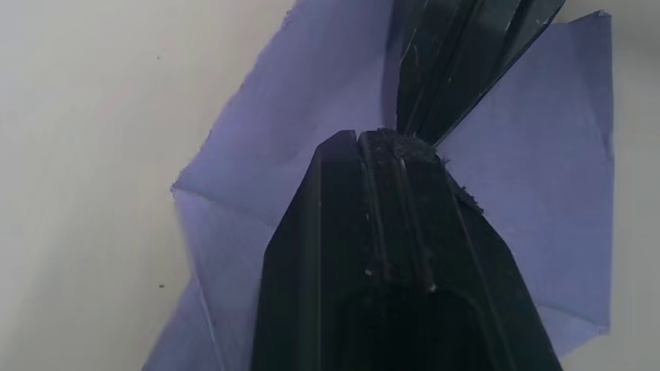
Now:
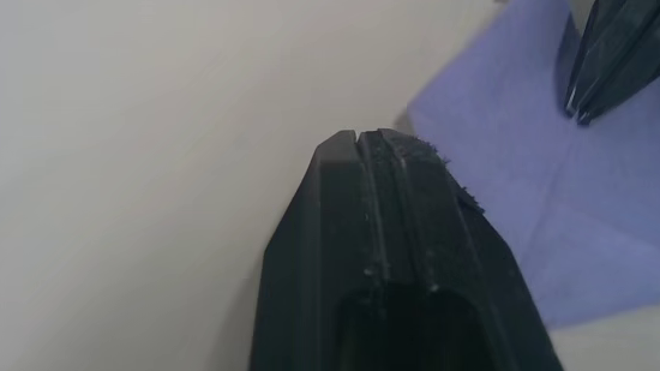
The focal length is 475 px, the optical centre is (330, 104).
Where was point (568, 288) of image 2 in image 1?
hidden
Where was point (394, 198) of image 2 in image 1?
on the gripper
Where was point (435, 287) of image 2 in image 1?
on the gripper
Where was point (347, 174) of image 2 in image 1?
on the gripper
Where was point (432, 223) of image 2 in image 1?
on the gripper
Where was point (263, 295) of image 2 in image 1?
on the gripper
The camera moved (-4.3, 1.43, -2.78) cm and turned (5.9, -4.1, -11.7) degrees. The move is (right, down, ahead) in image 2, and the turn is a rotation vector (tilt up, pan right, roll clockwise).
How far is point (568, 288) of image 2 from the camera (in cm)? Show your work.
Match in image 1: hidden, so can't triangulate
Depth by eye ~ 10.5 cm
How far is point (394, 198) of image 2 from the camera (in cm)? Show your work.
Match in image 1: it moves with the camera, so can't triangulate
Depth by eye ~ 6.6 cm
